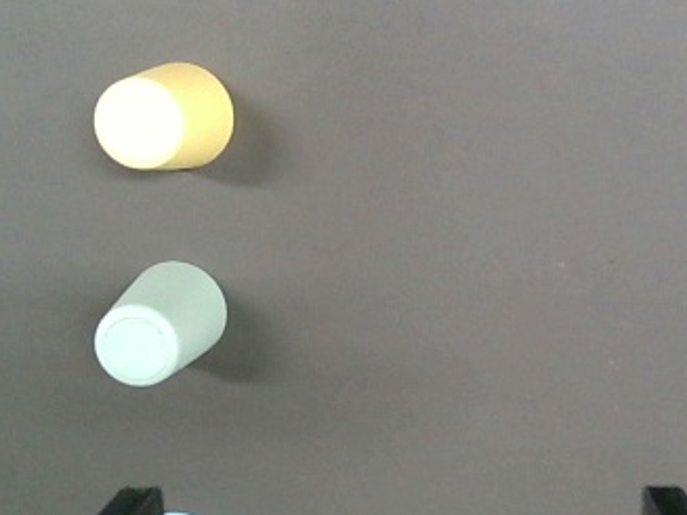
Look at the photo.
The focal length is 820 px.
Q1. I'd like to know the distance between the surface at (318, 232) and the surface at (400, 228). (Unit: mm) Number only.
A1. 60

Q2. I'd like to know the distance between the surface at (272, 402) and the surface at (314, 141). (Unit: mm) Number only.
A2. 205

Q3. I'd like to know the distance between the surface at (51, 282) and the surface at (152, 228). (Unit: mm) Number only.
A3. 90

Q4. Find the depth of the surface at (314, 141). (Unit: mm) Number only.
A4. 591

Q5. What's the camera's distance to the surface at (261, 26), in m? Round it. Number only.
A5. 0.58

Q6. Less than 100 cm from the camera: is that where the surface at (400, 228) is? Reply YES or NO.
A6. YES

